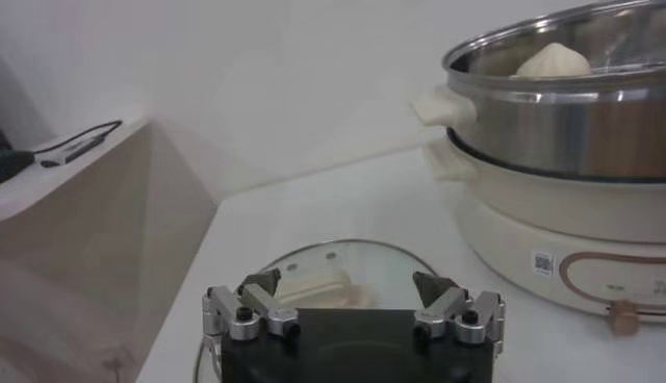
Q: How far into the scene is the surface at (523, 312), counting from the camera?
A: approx. 32.8 cm
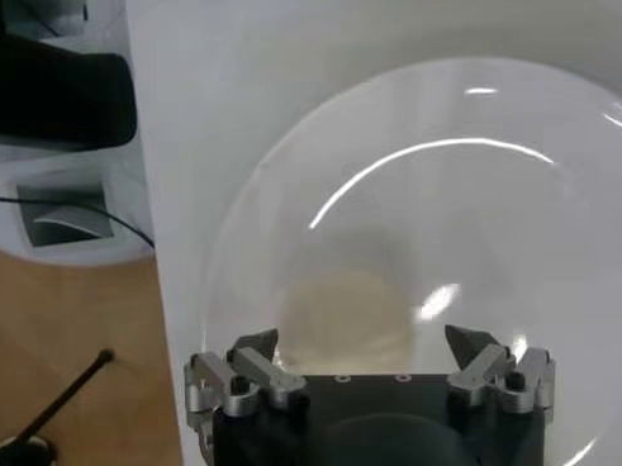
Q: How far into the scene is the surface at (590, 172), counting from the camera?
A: approx. 23.5 cm
